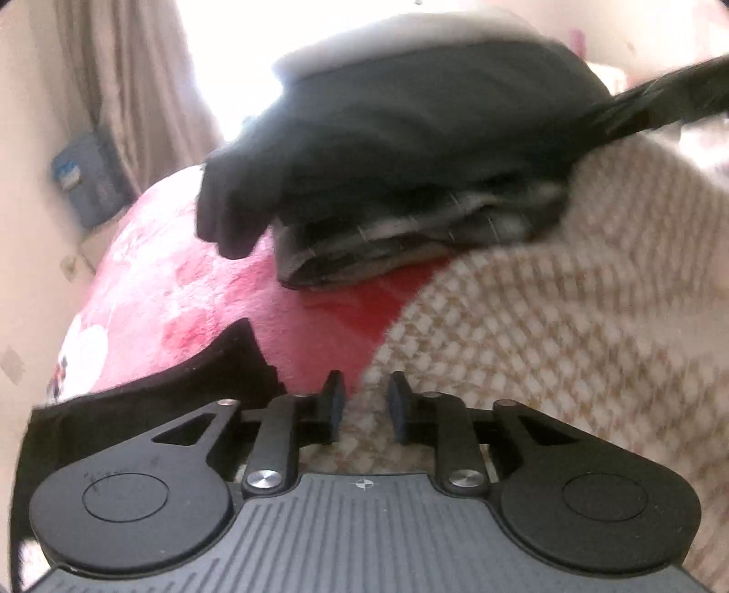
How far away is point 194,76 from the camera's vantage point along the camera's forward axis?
100.8cm

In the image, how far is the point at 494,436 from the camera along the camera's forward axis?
85mm

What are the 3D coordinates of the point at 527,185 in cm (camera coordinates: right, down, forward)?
(10.9, -7.7, 20.3)

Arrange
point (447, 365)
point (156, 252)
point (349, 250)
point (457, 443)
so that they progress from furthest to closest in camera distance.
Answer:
1. point (156, 252)
2. point (349, 250)
3. point (447, 365)
4. point (457, 443)

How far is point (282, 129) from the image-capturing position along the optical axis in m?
0.149

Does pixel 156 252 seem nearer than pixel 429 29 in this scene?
No

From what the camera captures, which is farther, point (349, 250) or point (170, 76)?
point (170, 76)

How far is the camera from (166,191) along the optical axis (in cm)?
47.7

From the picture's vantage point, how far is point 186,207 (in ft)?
1.305

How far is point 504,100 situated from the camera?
0.534ft

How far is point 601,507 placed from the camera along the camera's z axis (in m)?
0.046

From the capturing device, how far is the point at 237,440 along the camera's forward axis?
0.083 meters

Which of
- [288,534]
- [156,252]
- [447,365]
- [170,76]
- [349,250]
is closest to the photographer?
[288,534]

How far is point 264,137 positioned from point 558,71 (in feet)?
0.632

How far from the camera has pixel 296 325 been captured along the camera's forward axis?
19.8cm

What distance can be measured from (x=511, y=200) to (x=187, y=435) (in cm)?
21.8

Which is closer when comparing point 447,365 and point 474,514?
point 474,514

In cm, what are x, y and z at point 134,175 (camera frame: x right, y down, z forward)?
(-95.7, -50.9, 109.2)

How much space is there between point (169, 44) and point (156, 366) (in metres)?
1.392

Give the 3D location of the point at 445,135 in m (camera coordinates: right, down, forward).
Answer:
(0.043, -0.089, 0.167)

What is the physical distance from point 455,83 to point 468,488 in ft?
0.623

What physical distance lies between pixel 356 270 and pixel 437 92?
11.8 cm

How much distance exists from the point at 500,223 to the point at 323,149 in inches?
4.88
